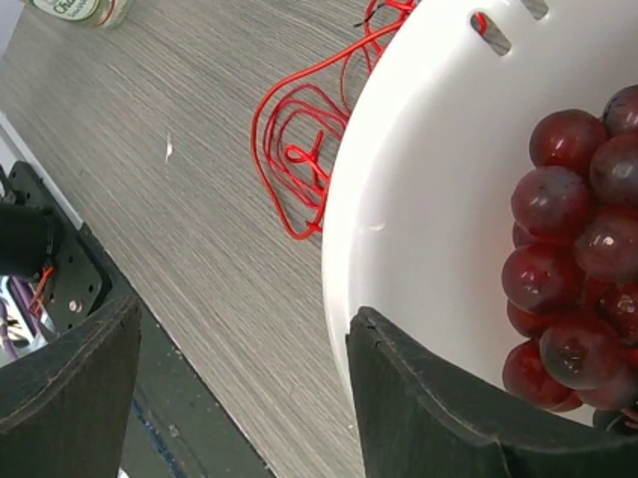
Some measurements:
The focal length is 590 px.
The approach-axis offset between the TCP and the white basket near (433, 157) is 0.038 metres.
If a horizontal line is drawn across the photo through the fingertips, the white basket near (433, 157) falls above it.
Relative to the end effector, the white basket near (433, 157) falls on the right.
